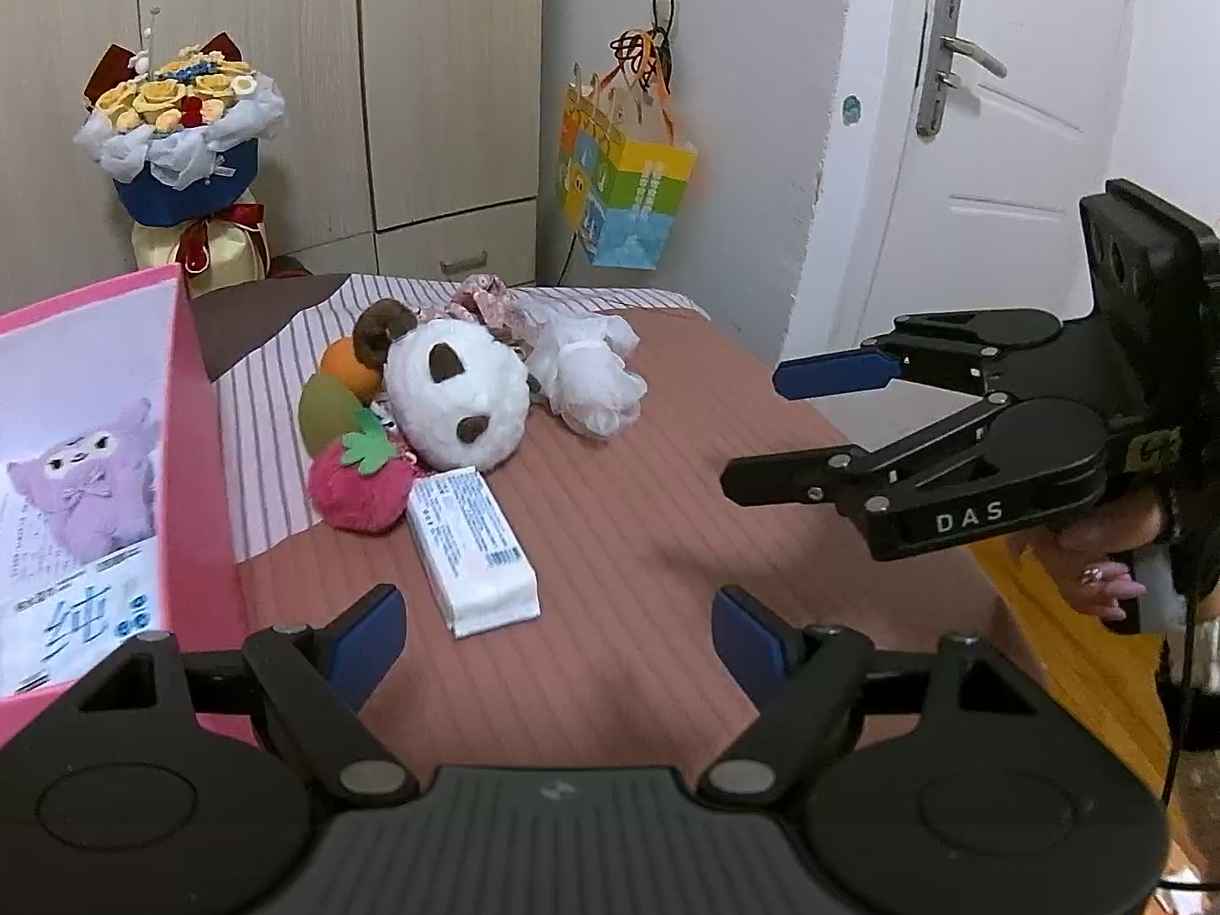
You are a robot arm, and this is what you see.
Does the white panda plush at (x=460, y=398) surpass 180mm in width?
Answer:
No
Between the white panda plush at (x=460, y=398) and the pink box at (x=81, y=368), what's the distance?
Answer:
Approximately 255mm
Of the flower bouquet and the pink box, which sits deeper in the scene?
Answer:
The flower bouquet
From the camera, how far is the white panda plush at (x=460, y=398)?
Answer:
Approximately 311mm
